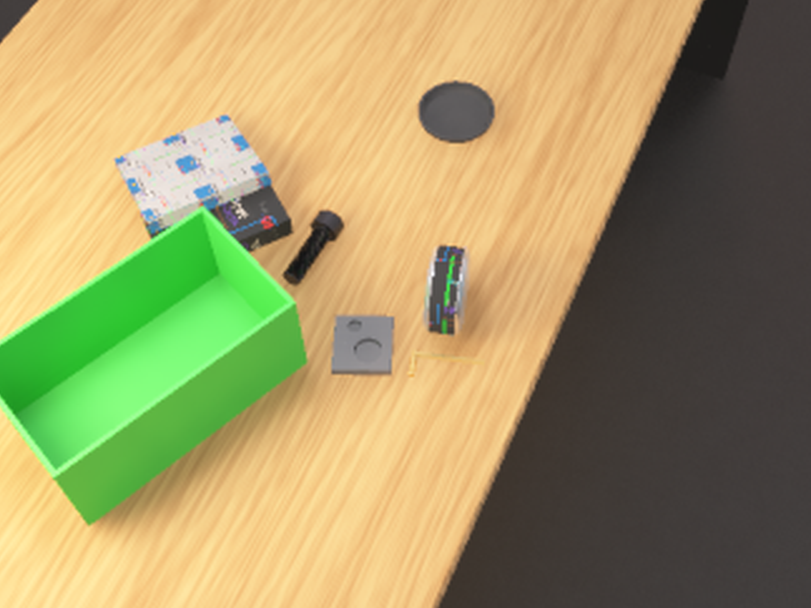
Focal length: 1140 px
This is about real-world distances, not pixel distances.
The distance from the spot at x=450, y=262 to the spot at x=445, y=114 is 264 millimeters.
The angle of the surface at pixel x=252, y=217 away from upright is 89 degrees.
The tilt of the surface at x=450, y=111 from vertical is 90 degrees.
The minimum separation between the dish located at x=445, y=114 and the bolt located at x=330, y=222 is 151 millimeters.
